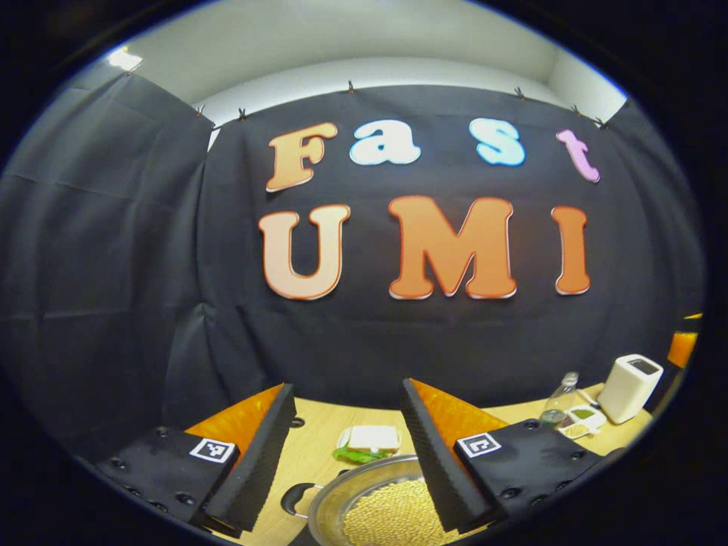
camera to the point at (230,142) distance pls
833 millimeters.
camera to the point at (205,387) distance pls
601 millimeters.
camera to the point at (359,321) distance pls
675 millimeters.
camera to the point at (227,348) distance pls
715 millimeters.
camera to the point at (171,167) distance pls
629 millimeters.
